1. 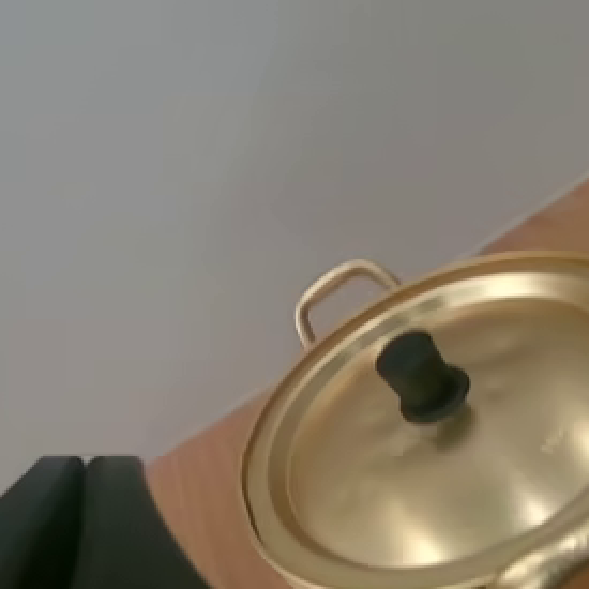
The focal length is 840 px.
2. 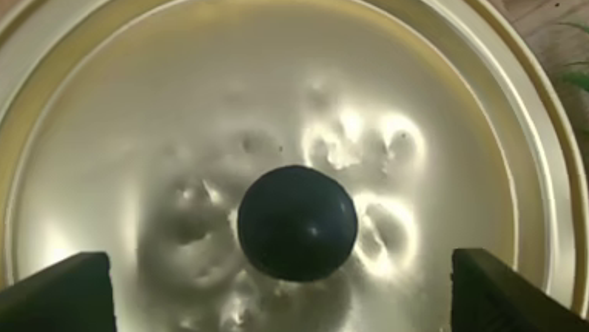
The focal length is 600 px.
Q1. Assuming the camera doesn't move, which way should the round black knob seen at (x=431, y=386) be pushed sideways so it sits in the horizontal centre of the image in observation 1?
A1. Left.

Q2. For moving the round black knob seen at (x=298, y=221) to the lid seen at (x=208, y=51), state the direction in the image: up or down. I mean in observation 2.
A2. Up.

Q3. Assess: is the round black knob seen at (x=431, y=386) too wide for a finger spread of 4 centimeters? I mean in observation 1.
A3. No.

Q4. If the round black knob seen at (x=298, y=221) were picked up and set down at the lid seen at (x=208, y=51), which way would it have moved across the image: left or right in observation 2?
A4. Left.

